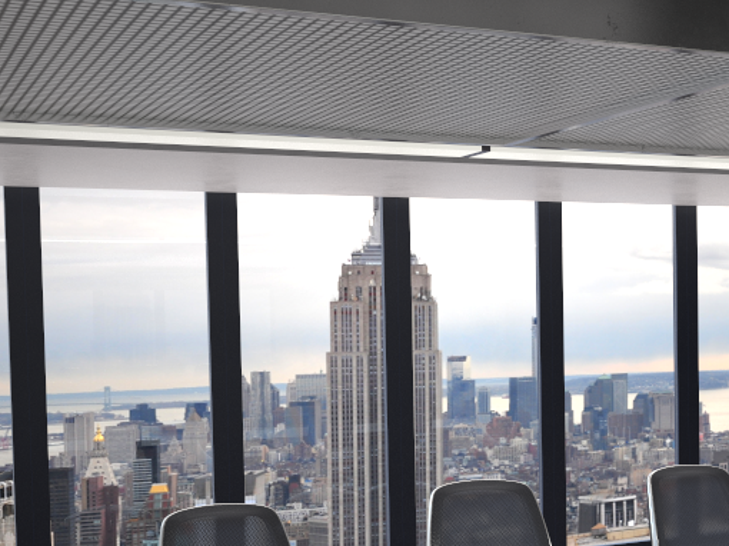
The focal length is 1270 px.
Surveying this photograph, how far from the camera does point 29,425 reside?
24.3 ft

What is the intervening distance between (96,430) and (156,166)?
195cm

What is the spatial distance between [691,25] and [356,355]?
583 centimetres

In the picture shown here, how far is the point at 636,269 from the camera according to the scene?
8.99 meters

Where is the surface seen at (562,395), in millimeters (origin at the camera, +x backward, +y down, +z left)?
(-8710, 848, -1376)

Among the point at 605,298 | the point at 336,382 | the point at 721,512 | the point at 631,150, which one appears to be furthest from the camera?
the point at 605,298

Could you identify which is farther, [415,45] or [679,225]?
[679,225]

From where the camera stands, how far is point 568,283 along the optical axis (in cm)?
878

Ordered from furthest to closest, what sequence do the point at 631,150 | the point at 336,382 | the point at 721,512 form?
the point at 336,382, the point at 721,512, the point at 631,150

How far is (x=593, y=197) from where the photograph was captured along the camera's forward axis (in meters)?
8.25

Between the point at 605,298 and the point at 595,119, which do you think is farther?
the point at 605,298

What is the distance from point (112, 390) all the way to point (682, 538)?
3938 millimetres

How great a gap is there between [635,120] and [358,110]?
0.79 meters

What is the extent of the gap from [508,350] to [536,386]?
33 cm

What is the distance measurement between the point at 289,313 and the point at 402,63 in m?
5.38

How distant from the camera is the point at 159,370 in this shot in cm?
771

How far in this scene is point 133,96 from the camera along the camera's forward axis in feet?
10.2

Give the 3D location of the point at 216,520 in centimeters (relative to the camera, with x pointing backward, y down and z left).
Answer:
(-419, 82, 49)

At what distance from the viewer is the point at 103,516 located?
755 cm

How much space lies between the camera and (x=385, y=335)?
8.24m

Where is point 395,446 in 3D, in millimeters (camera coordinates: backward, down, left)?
(-8232, 1133, -200)

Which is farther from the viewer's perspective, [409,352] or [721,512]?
[409,352]

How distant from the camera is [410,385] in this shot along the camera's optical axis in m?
8.29
